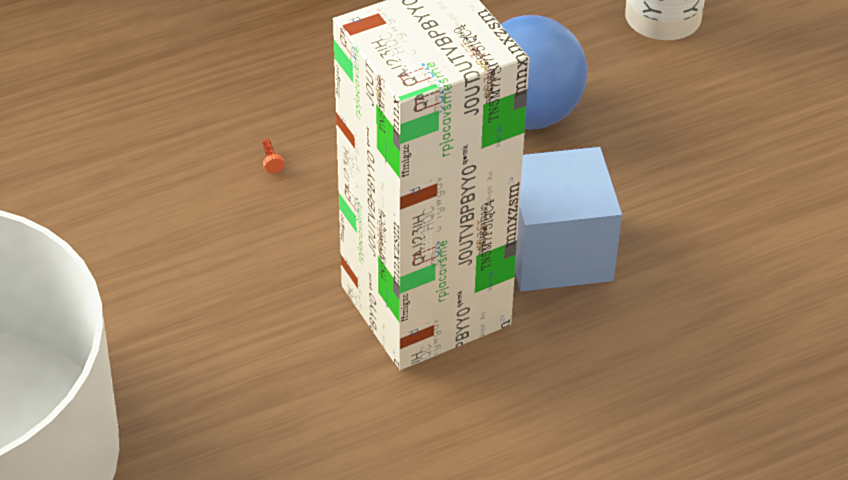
the surface at (772, 270)-the box near (429, 170) closer to camera:
box near (429, 170)
est. distance the block near (566, 220) to the bolt near (272, 158) (cm):
18.9
depth of the block near (566, 220) (cm):
97.2
the surface at (803, 68) observed depth (cm):
113.8
